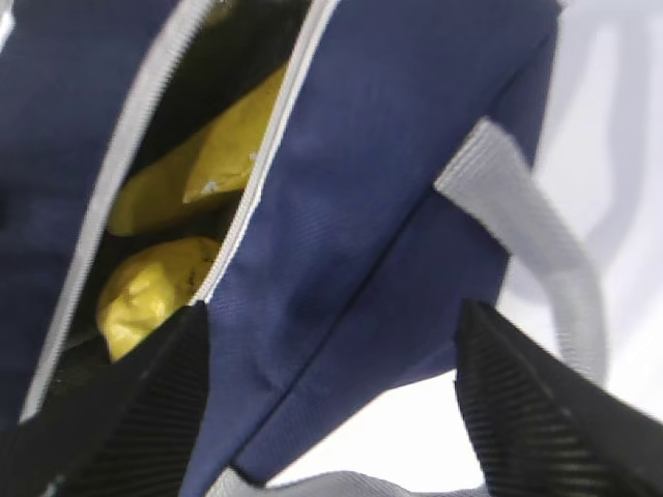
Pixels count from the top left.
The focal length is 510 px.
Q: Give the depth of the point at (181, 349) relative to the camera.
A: 10.1 centimeters
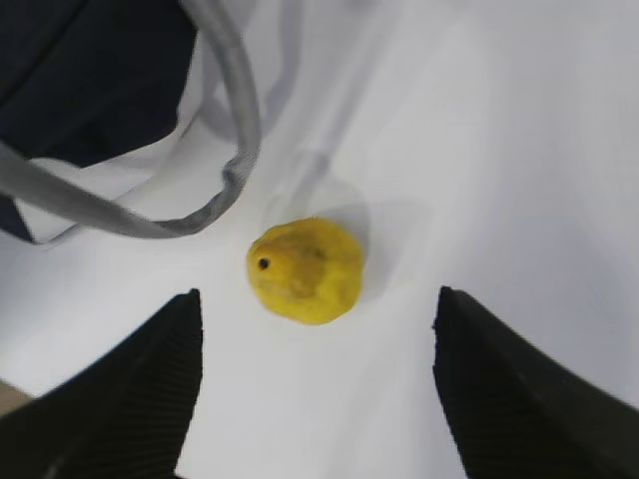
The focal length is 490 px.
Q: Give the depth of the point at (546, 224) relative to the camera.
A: 34.0 centimeters
